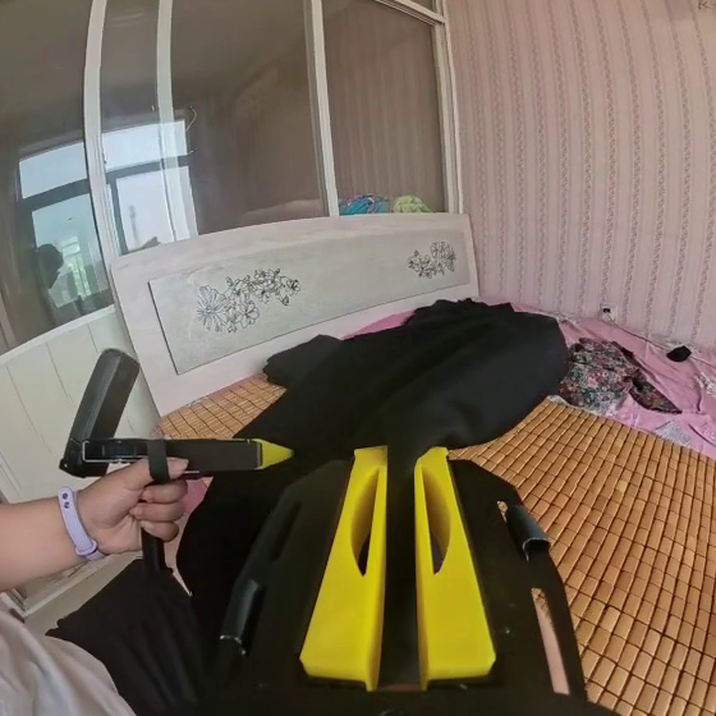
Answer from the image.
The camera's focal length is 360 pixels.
Compare the point at [462, 279] with the point at [255, 340]: which one is closer to the camera?
point at [255, 340]
From where this photo was taken, how far away is the point at [370, 284] in feet? Round it. Leave out the unit.
5
How much distance separates the camera from the point at [216, 430] in feet? Round it. Leave out the unit.
3
How far would I have to move to get from the point at [370, 284] to the point at [487, 582] in a straight line in feet? Round it. Leave out the unit.
5
Taking depth into account, what's the distance between the point at [462, 279] and the point at [142, 310] in feet? Round it. Leave out the unit.
5
Estimate how far from the lens the point at [619, 290] is. Answer in feet. Round it. Leave out the unit.
5
What's the distance to the point at [142, 310] from the camera position in feet? Round it. Leave out the unit.
4
